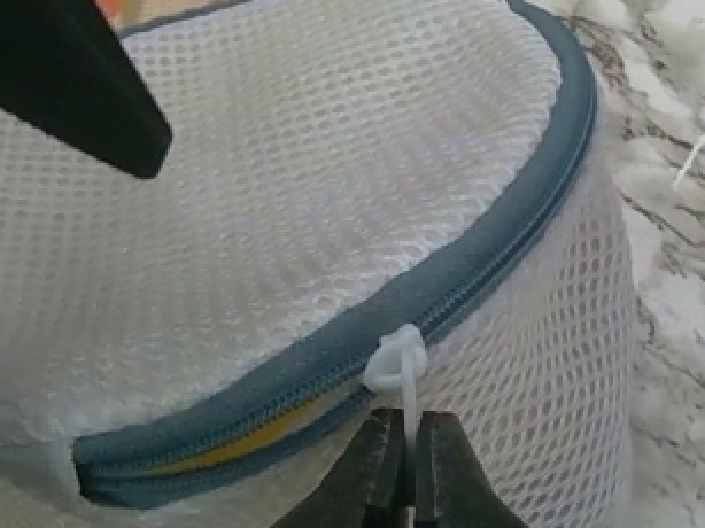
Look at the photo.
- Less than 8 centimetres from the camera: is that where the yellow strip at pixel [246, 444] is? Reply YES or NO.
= NO
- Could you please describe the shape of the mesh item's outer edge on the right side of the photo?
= It is rounded, curving smoothly around the side.
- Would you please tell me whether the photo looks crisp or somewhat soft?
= The photo looks somewhat soft, with fine details slightly blurred.
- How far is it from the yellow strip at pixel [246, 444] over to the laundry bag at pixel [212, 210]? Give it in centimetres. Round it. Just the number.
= 6
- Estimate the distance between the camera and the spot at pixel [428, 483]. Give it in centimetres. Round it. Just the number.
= 11
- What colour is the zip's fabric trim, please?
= The zip's fabric trim is a greyish blue.
